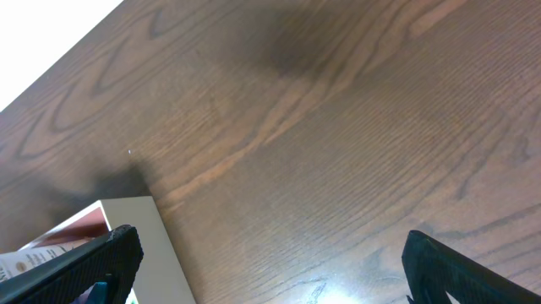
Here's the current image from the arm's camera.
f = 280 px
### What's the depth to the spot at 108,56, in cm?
45.4 cm

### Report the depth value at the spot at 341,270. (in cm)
32.5 cm

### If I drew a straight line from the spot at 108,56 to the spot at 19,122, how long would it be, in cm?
21.6 cm

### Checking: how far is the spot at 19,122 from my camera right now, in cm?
49.2 cm

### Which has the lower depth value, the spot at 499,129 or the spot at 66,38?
the spot at 499,129

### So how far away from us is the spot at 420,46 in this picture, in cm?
32.8 cm

